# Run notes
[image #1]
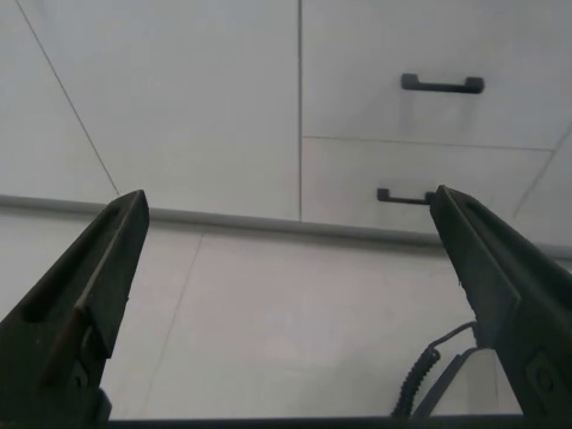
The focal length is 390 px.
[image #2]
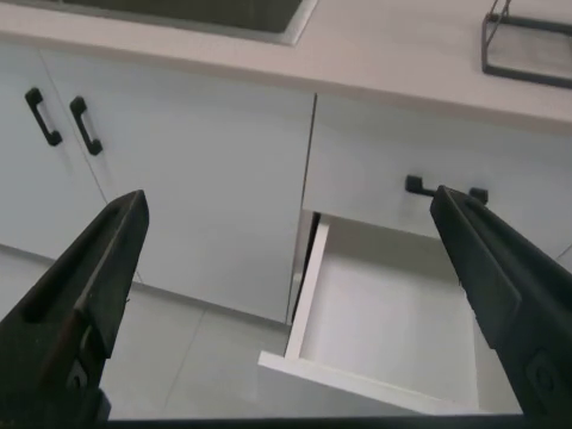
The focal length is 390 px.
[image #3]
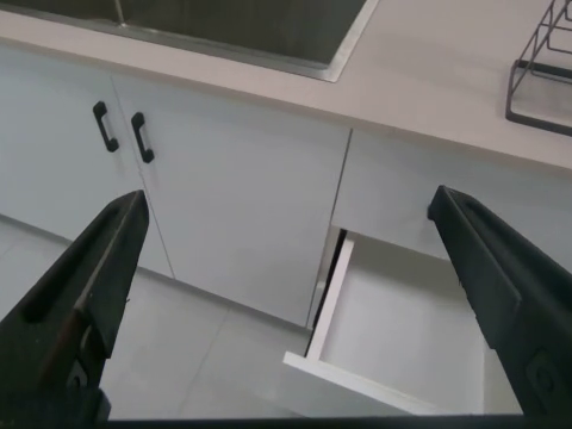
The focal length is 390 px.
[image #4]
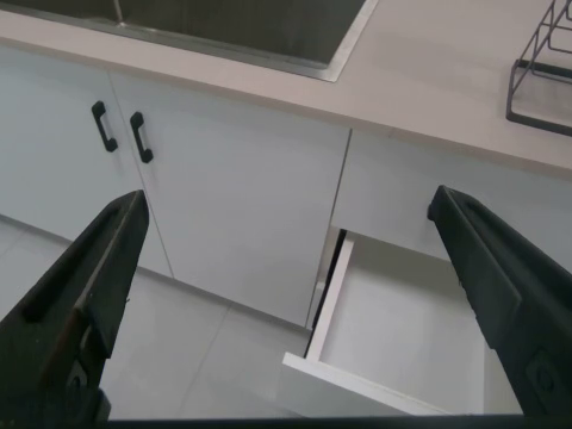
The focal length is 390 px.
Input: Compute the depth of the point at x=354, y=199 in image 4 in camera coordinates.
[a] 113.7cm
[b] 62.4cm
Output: [b] 62.4cm
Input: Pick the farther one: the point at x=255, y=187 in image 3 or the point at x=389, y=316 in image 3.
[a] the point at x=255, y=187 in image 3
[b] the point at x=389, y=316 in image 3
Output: [b] the point at x=389, y=316 in image 3
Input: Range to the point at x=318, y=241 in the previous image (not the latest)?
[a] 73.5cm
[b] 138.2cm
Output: [a] 73.5cm
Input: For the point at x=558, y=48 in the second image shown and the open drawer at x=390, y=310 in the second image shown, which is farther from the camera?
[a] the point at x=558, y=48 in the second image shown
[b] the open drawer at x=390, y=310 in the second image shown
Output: [b] the open drawer at x=390, y=310 in the second image shown
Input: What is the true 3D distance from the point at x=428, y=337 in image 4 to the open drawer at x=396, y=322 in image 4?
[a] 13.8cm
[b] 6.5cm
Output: [b] 6.5cm
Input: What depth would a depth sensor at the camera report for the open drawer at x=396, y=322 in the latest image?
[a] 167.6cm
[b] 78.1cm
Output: [b] 78.1cm
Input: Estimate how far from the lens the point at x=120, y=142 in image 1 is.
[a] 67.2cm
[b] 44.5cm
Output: [a] 67.2cm
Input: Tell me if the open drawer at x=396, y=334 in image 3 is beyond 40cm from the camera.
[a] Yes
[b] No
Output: [a] Yes
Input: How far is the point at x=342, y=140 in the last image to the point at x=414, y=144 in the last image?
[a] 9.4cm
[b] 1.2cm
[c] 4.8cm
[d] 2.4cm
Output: [a] 9.4cm
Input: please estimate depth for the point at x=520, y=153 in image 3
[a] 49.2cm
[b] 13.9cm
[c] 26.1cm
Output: [a] 49.2cm
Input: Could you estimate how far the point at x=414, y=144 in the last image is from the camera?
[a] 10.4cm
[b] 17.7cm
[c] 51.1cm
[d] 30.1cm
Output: [c] 51.1cm
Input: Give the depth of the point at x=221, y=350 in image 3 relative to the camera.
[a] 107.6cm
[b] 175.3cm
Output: [a] 107.6cm
